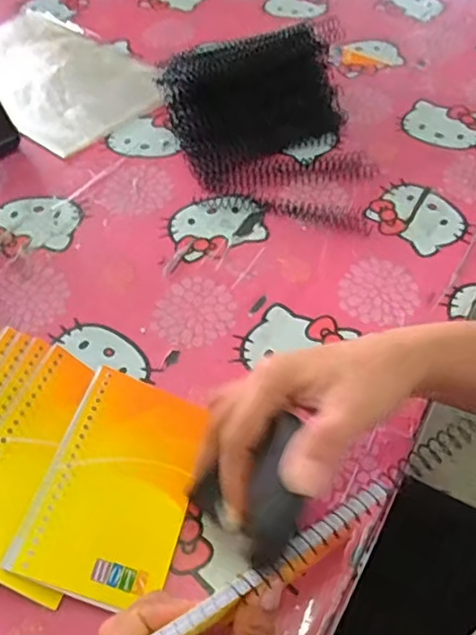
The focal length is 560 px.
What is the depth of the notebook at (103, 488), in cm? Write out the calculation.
Opposite edges: (160, 389), (71, 596)
True size ≈ 13.4 cm
Size in pixels = sqrt((160 - 71)^2 + (596 - 389)^2) = 225 px
Depth = focal length * true size / size in pixels = 560 * 13.4 / 225 = 33.4 cm
